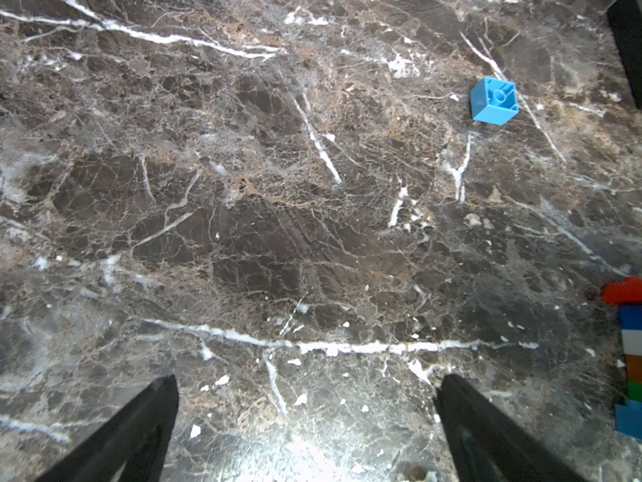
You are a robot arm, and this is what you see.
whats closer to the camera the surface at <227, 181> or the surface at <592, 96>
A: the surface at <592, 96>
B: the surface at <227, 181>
B
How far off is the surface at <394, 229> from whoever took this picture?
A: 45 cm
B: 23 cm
B
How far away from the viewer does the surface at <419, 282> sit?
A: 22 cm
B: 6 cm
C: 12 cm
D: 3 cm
A
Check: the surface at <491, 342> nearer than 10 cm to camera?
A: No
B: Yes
A
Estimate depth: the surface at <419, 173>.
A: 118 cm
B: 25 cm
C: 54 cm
B
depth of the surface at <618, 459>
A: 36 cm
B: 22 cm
B
